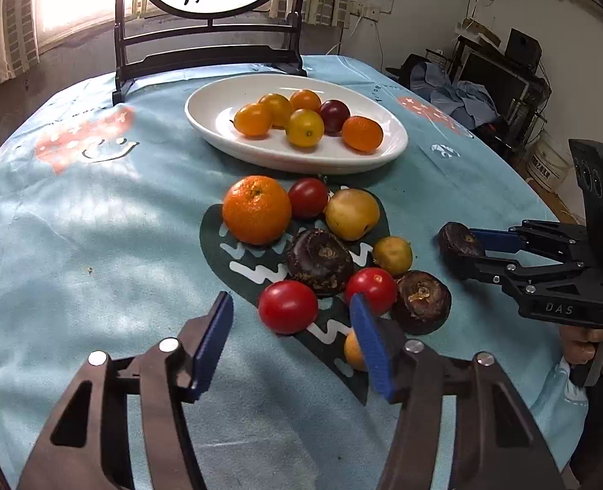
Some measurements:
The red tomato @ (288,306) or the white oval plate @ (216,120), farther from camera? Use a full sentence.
Comparing how far the red tomato @ (288,306) and the white oval plate @ (216,120) are from the camera, the farther is the white oval plate.
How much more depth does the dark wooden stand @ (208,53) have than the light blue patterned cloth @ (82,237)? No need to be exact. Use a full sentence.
Measured from the camera, the dark wooden stand @ (208,53) sits behind the light blue patterned cloth @ (82,237) by 22 cm.
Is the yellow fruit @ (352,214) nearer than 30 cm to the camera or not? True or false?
True
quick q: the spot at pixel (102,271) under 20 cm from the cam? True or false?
True
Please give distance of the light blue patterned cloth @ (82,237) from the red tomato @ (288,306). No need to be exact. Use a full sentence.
Measured in 3D, the distance from the light blue patterned cloth @ (82,237) to the red tomato @ (288,306) is 16 cm.
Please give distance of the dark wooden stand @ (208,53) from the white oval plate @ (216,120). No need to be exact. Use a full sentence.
Going straight from the dark wooden stand @ (208,53) to the white oval plate @ (216,120) covers 25 cm.
